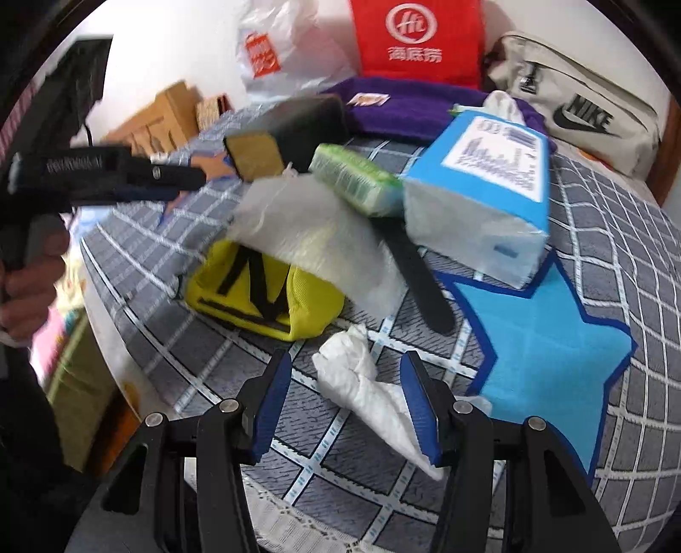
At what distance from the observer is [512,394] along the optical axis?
0.364 ft

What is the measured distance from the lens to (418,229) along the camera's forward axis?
0.537 ft

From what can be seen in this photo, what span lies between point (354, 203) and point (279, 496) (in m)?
0.18

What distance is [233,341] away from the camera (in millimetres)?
154

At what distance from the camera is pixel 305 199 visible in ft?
0.53

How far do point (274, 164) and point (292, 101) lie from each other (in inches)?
4.34

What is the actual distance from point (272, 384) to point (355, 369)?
1.80 inches

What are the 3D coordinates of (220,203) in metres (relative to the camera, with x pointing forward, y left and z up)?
(0.243, 0.132, 0.091)

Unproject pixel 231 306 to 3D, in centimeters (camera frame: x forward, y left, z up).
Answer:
(15.3, 7.2, -1.1)

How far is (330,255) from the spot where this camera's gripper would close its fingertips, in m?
0.06

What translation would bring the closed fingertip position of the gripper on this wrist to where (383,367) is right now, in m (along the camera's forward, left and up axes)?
(0.005, -0.019, -0.005)

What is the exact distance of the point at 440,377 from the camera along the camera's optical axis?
12.6cm

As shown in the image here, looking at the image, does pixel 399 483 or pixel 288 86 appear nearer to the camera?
pixel 399 483

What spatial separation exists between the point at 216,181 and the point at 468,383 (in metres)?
0.32

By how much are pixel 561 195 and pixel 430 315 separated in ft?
0.71

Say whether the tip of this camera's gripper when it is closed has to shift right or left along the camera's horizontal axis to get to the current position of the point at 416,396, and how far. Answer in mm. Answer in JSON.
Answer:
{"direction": "right", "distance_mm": 25}

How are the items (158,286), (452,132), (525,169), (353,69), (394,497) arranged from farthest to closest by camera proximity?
(353,69) → (158,286) → (452,132) → (525,169) → (394,497)

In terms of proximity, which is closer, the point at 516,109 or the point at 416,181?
the point at 416,181

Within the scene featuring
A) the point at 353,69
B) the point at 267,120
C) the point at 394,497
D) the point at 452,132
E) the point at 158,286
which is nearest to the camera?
the point at 394,497

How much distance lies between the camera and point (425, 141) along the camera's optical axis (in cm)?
24.8

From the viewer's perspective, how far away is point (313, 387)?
0.437 feet

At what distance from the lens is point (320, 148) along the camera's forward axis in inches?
7.03

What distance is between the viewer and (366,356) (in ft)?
0.41

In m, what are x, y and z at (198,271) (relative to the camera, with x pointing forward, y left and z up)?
(0.165, 0.105, 0.013)

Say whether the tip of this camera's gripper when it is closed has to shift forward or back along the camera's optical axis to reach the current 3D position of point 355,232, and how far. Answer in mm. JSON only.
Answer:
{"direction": "forward", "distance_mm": 33}

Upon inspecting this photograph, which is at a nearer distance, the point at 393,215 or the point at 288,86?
the point at 393,215

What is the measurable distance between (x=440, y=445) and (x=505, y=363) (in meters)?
0.08
